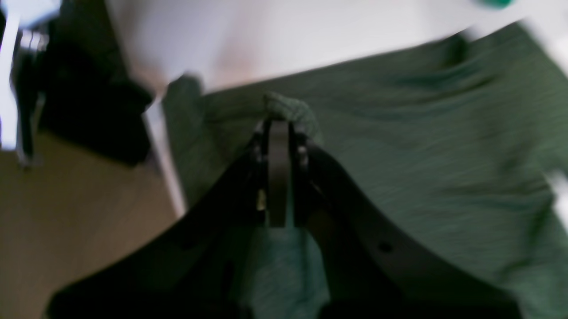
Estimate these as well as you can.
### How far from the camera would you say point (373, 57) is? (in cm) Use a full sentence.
Point (373, 57) is at a depth of 30.3cm.

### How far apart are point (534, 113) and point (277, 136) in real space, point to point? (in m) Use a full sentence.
The distance separating point (534, 113) and point (277, 136) is roughly 0.332m.

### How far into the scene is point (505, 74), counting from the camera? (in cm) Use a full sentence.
Point (505, 74) lies at roughly 28.3cm from the camera.

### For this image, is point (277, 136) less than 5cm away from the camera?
no

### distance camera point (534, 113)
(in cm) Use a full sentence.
The distance from the camera to point (534, 113) is 27.0cm.

